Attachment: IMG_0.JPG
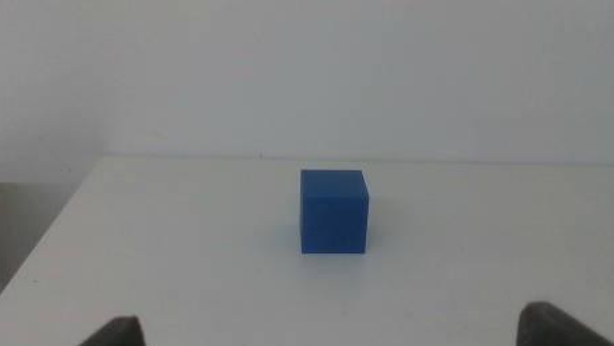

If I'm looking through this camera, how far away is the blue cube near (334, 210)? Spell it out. forty-seven centimetres
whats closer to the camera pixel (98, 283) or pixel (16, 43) pixel (98, 283)
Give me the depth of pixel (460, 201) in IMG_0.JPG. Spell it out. fifty-eight centimetres
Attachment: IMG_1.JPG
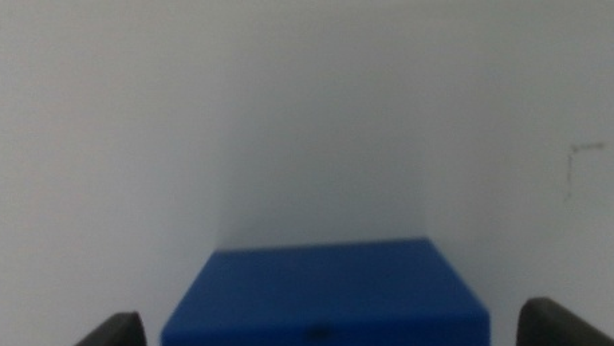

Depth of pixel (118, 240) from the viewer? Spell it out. fifteen centimetres
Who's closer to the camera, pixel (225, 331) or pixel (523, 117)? pixel (225, 331)
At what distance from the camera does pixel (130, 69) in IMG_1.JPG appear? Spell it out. fifteen centimetres
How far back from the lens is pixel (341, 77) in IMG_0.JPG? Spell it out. sixty-two centimetres
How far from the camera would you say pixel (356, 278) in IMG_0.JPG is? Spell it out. forty-six centimetres
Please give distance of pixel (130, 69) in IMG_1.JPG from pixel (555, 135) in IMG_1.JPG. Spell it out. ten centimetres
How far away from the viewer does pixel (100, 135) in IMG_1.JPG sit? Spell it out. fifteen centimetres
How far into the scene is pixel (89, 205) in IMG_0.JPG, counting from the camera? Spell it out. fifty-six centimetres
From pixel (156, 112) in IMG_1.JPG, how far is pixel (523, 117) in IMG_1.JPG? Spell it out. nine centimetres
